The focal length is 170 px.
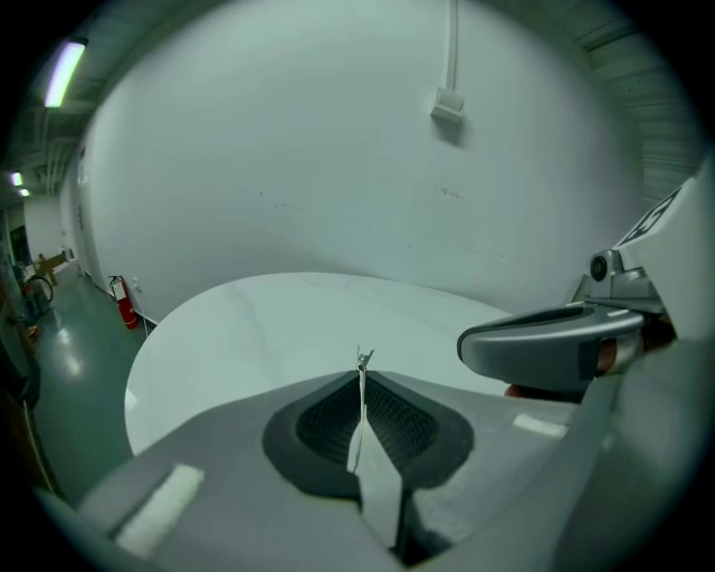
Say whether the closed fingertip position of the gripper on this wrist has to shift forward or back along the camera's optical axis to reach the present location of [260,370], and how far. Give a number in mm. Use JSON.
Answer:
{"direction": "forward", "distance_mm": 75}

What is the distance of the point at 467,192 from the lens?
0.419 m

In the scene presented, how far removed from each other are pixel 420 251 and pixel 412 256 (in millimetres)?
28

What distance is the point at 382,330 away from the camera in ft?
1.009

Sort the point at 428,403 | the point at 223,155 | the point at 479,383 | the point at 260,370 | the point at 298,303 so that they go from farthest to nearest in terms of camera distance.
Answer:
the point at 223,155 → the point at 298,303 → the point at 479,383 → the point at 260,370 → the point at 428,403

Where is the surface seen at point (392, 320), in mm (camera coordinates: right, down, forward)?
(71, 66, 344)

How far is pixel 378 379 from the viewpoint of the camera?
0.099m

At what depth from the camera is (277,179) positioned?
434 millimetres

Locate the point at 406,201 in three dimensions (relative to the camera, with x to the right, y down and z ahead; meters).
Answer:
(0.137, -0.254, 0.448)

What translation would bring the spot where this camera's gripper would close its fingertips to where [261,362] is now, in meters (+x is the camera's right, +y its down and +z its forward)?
(-0.137, 0.045, 0.085)

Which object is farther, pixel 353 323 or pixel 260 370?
pixel 353 323

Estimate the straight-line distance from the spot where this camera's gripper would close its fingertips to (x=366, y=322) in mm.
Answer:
213

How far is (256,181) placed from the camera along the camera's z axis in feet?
1.429

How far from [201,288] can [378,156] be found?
35.30 inches

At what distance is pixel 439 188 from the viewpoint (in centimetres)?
42.3

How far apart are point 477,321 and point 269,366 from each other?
18.84 inches

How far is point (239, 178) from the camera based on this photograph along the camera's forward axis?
0.429m

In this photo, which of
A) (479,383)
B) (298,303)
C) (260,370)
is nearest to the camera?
(260,370)

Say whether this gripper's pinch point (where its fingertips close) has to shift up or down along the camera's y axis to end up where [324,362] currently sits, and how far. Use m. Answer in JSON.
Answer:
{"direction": "down", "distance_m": 0.049}

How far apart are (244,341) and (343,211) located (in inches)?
16.43

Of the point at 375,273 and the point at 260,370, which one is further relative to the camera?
the point at 375,273

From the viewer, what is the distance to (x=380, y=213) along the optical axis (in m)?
0.468

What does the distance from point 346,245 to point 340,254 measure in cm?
3.6

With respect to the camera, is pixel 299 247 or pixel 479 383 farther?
pixel 299 247

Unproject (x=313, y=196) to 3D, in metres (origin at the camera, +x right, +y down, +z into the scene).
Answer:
(-0.135, -0.276, 0.455)

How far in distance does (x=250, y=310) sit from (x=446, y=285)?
1.883 ft

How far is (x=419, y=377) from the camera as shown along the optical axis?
0.220 m
